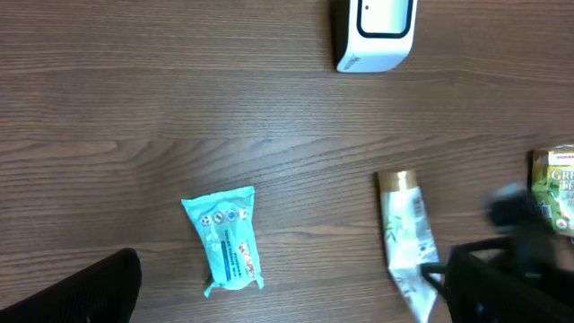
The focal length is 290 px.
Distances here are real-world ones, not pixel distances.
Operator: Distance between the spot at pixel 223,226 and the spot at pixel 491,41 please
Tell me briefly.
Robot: My estimate is 50.5 centimetres.
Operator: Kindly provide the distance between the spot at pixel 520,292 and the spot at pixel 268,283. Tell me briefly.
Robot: Looks like 34.8 centimetres.
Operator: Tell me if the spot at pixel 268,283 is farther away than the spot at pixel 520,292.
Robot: Yep.
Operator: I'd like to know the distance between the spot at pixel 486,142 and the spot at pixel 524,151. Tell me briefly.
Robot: Just about 7.6 centimetres.
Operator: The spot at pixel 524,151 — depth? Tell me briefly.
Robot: Close to 47.6 centimetres.
